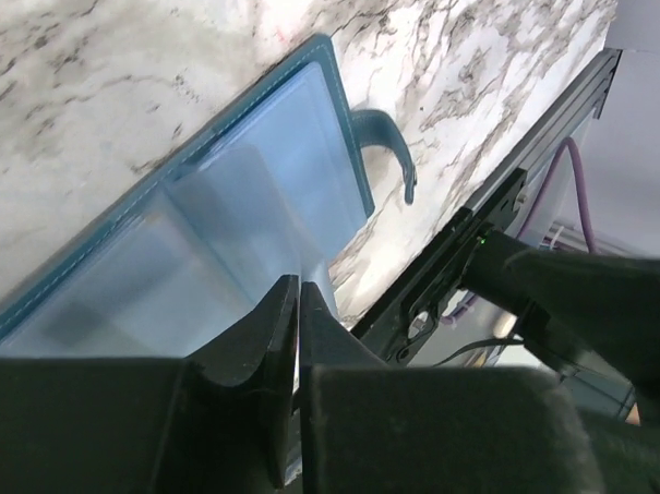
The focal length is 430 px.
gripper has to go left to reach the card holder at <263, 196>? Write 1 for yes and 0 for no.
=> 1
What is the depth value of the card holder at <263, 196> (mm)?
=> 165 millimetres.
